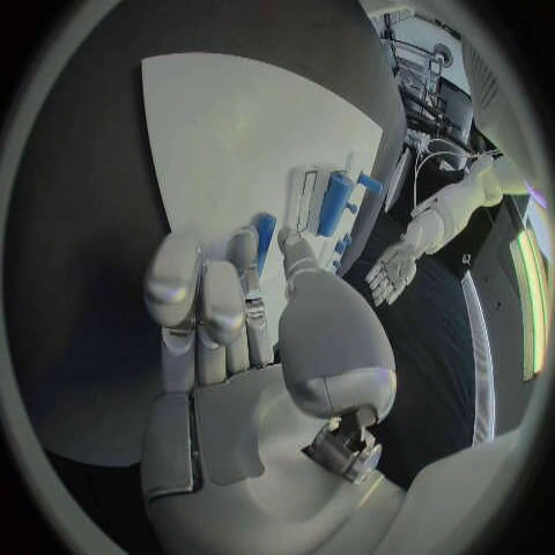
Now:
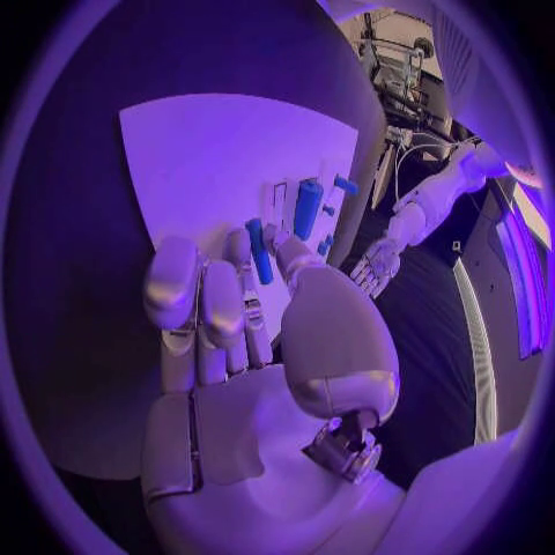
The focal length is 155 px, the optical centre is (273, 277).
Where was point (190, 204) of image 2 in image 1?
[214, 181]
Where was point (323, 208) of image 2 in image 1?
[346, 205]
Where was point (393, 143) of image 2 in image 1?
[409, 147]
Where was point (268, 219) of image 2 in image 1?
[294, 210]
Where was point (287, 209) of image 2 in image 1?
[314, 201]
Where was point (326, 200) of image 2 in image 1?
[348, 197]
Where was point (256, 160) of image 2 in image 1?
[286, 143]
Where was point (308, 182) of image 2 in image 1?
[338, 173]
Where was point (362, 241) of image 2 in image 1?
[374, 244]
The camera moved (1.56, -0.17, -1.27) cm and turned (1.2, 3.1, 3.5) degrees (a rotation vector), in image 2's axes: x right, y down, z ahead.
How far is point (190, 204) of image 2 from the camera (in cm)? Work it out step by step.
Same point in image 1: (214, 181)
Lens distortion: too large to triangulate
Depth: about 10.1 cm
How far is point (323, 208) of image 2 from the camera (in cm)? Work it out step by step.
Same point in image 1: (346, 205)
Lens distortion: too large to triangulate
Depth: about 25.6 cm
